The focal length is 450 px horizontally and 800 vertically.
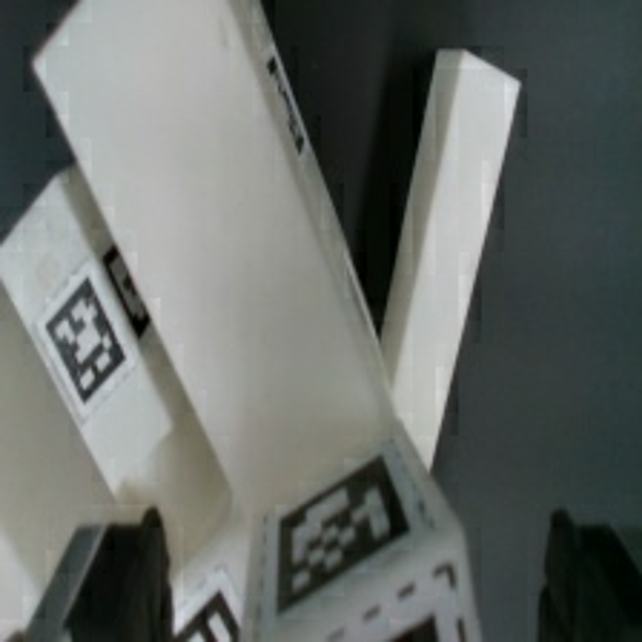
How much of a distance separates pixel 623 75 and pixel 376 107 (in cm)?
9.9

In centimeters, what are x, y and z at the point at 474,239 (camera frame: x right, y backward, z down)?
(5.1, -15.7, -1.5)

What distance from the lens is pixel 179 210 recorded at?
0.078 meters

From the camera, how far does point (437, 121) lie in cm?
15.8

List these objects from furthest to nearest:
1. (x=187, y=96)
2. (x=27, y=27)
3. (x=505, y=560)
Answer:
(x=505, y=560)
(x=27, y=27)
(x=187, y=96)

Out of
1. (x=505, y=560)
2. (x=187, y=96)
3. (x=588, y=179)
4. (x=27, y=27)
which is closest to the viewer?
(x=187, y=96)

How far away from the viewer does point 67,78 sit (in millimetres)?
73

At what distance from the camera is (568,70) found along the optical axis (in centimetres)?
17.9

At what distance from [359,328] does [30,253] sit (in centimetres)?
11.5

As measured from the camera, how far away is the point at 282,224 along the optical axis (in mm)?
79

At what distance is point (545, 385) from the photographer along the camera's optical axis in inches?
7.90

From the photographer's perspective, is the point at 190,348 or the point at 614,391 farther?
the point at 614,391

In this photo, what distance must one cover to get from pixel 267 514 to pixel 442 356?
9.5cm

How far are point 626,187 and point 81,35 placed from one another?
200 mm

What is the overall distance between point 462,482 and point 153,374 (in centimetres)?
13.6

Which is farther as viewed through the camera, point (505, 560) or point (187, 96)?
point (505, 560)

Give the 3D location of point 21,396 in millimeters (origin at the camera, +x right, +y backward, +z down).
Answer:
(-67, -100, 10)

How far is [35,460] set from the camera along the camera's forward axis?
3.90 inches

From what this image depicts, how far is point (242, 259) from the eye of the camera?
0.080 m

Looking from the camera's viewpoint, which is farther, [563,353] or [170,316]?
[563,353]

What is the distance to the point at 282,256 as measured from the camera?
80mm

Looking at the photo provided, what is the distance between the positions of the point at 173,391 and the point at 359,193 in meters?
0.083

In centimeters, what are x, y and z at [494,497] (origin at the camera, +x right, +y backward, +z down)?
(7.8, -20.9, 4.7)
